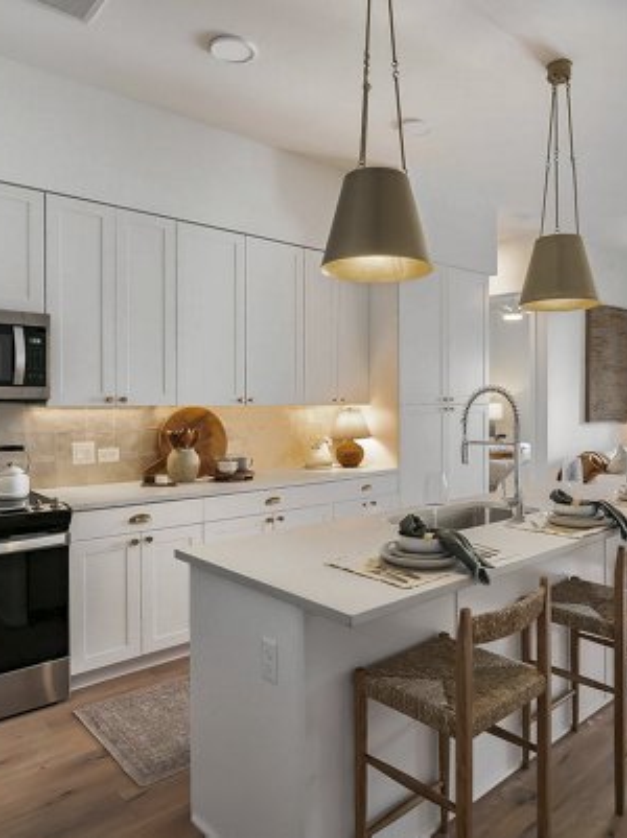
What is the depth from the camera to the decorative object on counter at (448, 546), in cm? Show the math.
Edges: (399, 521), (488, 574)
Physical span across the line of sight ≈ 30.0 cm
Apparent span = √((488 − 399)² + (574 − 521)²) = 104 px
Focal length ≈ 660 px
Distance from the camera = focal length × physical span / apparent span = 660 × 30.0 / 104 = 190.4 cm
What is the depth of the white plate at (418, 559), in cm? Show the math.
Edges: (380, 551), (455, 567)
Physical span across the line of sight ≈ 22.2 cm
Apparent span = √((455 − 380)² + (567 − 551)²) = 77 px
Distance from the camera = focal length × physical span / apparent span = 660 × 22.2 / 77 = 190.3 cm
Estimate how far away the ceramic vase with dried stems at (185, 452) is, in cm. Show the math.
Edges: (183, 428), (183, 483)
Physical span across the line of sight ≈ 31.0 cm
Apparent span = 483 − 428 = 55 px
Distance from the camera = focal length × physical span / apparent span = 660 × 31.0 / 55 = 372.0 cm
